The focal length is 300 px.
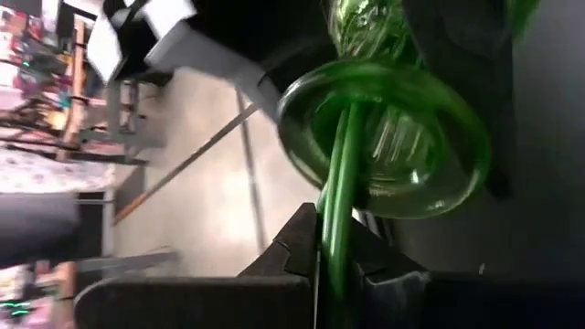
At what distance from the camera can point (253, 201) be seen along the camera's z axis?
6.022ft

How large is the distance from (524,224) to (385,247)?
228 mm

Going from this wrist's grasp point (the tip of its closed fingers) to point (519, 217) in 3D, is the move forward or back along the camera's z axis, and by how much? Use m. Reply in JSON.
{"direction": "forward", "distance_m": 0.125}

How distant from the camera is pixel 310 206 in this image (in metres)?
0.10

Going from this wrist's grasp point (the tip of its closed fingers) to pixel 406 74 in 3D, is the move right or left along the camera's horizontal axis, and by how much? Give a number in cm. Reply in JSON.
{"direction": "right", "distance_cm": 1.9}

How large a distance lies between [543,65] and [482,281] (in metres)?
0.28

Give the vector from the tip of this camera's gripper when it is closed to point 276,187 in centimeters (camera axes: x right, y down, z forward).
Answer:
(-11.2, 10.0, 159.4)

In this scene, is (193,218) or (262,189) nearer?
(262,189)

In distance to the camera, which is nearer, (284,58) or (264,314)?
(264,314)

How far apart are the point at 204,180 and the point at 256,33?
2.28 meters

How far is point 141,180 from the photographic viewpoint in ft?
10.54

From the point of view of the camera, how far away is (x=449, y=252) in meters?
0.27

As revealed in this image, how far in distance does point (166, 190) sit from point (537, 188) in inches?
112.77

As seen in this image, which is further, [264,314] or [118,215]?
[118,215]

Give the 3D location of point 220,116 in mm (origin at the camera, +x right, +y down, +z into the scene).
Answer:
(-545, -374, 2193)

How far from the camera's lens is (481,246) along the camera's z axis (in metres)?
0.25

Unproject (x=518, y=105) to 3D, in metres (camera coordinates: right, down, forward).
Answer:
(0.184, -0.050, 0.240)

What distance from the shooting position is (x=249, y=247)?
1.82m

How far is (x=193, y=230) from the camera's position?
91.68 inches

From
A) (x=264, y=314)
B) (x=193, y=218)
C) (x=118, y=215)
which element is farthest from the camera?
(x=118, y=215)

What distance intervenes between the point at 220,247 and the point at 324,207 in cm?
209.0

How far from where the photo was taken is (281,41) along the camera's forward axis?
0.345ft

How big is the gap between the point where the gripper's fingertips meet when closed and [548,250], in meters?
0.22

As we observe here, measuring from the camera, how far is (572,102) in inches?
8.56

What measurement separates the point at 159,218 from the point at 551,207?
9.857 feet

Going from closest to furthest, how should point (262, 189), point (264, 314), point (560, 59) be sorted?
point (264, 314)
point (560, 59)
point (262, 189)

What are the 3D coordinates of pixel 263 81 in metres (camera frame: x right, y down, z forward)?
(-0.011, -0.030, 0.106)
